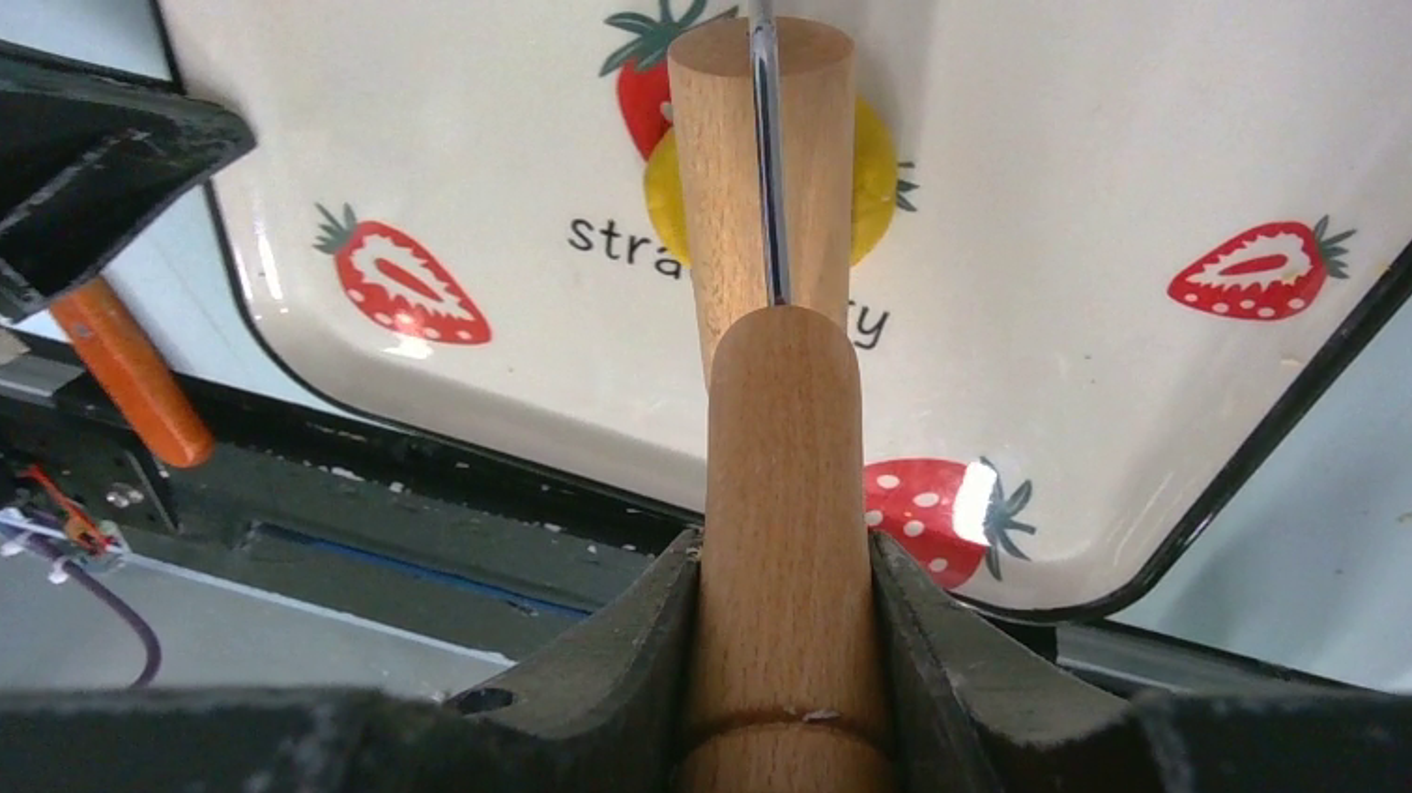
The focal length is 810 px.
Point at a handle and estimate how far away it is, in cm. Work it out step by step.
Position in the image: (115, 346)
Edges: (110, 396), (160, 359)
Size in pixels = √((160 - 110)² + (396 - 359)²) = 62 px
Physical size ≈ 2.7 cm
Depth = focal length × physical size / size in pixels = 810 × 2.7 / 62 = 35.3 cm
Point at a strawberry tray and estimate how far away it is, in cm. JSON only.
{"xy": [1194, 176], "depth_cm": 21.3}
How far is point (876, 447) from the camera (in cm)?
29.8
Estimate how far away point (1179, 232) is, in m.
0.224
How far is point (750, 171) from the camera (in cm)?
16.7
